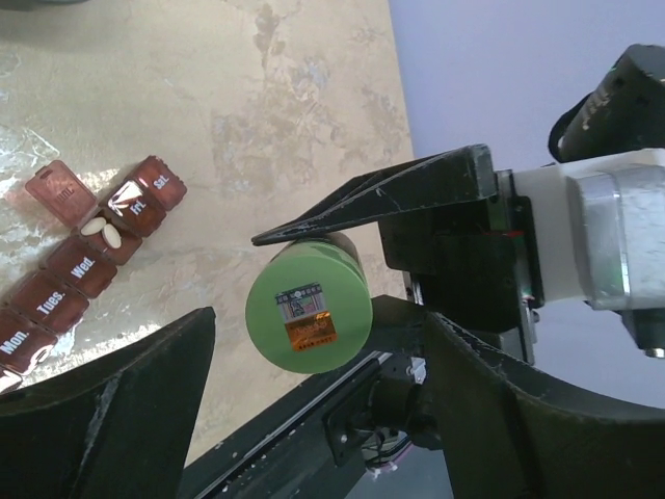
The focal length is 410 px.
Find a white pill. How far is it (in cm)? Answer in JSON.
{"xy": [109, 233], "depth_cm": 29.8}
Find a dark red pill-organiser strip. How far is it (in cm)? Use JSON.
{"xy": [47, 304], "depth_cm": 25.3}
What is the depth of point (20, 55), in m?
0.267
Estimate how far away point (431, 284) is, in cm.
22.7
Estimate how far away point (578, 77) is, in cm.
56.1
